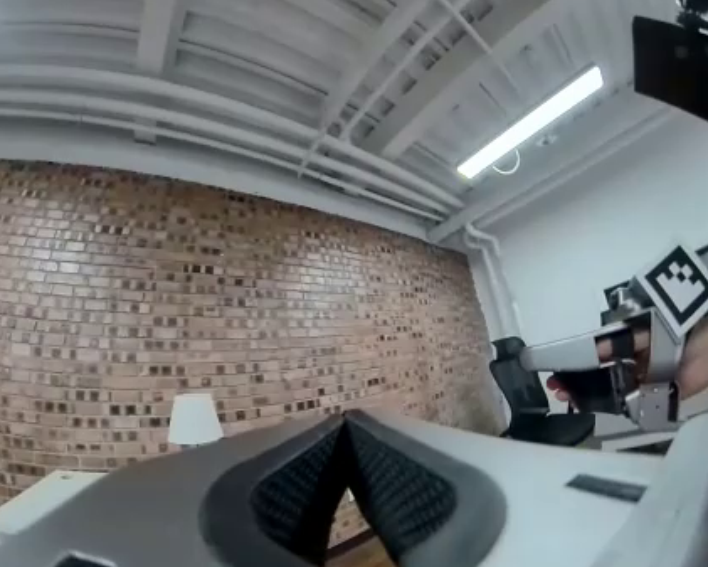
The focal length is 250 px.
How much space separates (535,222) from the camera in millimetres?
2454

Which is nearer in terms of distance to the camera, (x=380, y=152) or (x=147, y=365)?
(x=147, y=365)

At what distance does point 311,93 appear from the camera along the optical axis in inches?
58.59

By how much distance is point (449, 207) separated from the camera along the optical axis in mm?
2479

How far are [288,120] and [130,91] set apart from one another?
41.96 inches

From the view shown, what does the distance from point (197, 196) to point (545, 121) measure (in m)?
2.238

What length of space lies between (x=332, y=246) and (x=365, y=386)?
1.010m

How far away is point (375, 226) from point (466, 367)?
161.8 cm

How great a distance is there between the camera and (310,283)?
1619 mm

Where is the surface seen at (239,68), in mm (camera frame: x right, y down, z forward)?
(-693, -1369, 1221)

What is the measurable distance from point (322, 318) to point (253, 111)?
50.86 inches

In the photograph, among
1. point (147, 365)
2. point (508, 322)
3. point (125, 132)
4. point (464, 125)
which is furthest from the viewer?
point (508, 322)

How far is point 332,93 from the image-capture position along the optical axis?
1405 millimetres

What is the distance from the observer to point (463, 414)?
2.087 meters

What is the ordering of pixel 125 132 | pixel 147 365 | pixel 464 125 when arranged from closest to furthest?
pixel 147 365, pixel 125 132, pixel 464 125

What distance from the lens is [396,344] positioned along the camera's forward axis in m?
1.882

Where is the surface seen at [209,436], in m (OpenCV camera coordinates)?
(-0.518, 0.563, 0.754)

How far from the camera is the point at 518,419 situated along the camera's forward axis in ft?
4.881

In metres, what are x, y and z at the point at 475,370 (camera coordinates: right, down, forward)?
(1.244, 0.887, 2.413)

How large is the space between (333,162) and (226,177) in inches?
29.03

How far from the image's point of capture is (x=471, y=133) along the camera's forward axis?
1.995 metres

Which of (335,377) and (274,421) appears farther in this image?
(335,377)

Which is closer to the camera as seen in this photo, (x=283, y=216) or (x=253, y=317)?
(x=253, y=317)
